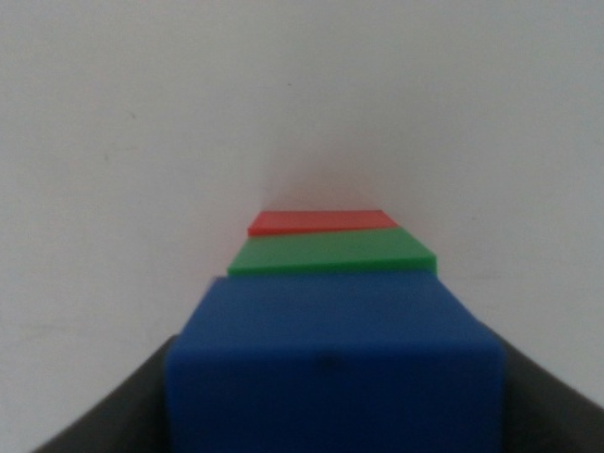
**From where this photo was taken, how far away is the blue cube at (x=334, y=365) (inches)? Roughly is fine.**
about 4 inches

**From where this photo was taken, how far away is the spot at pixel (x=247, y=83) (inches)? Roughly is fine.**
about 9 inches

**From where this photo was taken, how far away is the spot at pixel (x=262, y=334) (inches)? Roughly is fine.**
about 4 inches

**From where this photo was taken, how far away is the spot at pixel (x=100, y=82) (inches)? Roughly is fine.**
about 9 inches

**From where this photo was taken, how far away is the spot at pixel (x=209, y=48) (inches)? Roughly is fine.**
about 9 inches

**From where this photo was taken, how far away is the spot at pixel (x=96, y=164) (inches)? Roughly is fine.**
about 9 inches

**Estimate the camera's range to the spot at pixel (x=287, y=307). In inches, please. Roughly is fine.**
about 5 inches

